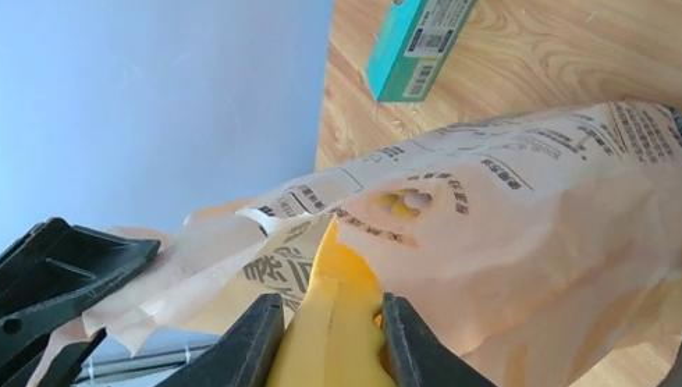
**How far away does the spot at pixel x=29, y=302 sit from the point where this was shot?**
304 millimeters

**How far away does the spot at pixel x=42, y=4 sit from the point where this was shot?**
684 millimeters

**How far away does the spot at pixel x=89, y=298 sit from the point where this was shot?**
282 millimeters

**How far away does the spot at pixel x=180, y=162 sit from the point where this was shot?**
834 millimeters

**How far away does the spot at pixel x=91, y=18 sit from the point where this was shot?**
707 millimeters

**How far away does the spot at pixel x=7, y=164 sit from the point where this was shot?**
757 millimeters

